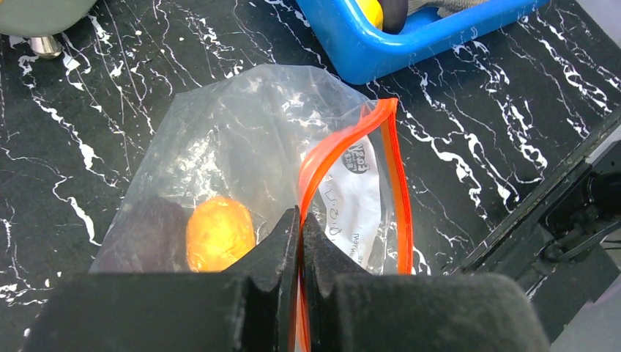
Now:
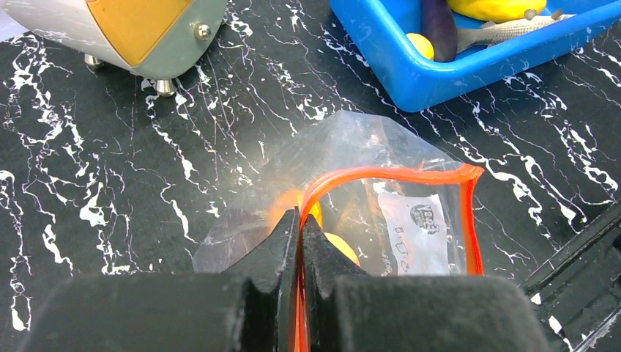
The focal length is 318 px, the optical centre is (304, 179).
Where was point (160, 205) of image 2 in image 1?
[53, 205]
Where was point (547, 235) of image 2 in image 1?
[484, 216]
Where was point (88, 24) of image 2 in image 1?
out of view
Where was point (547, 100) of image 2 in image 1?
[492, 72]
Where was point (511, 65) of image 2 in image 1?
[460, 34]
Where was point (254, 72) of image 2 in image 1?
[170, 29]
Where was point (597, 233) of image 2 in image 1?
[526, 210]
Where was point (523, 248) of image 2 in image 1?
[462, 230]
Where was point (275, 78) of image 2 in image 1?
[197, 37]
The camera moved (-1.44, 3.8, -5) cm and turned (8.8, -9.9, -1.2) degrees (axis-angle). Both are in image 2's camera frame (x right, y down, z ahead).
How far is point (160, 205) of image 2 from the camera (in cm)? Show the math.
Match in image 1: (53, 205)
Lens distortion: small
Corrected for the turn = (53, 205) rotated by (-8.8, 9.9, 1.2) degrees = (127, 245)
Shift in y = 245 - 205 = 40 px
Pixels from centre = 245 - 179 = 66 px
Depth = (focal length * move down - pixels from centre * move ahead) / shift = (318 * 3.8 - 66 * (-5)) / 40 = (1208.4 - (-330)) / 40 = 1538.4 / 40 = 38.5 cm
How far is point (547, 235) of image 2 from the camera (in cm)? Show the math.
Match in image 1: (484, 216)
Lens distortion: small
Corrected for the turn = (484, 216) rotated by (-8.8, 9.9, 1.2) degrees = (572, 280)
Shift in y = 280 - 235 = 45 px
Pixels from centre = 280 - 179 = 101 px
Depth = (focal length * move down - pixels from centre * move ahead) / shift = (318 * 3.8 - 101 * (-5)) / 45 = (1208.4 - (-505)) / 45 = 1713.4 / 45 = 38.1 cm
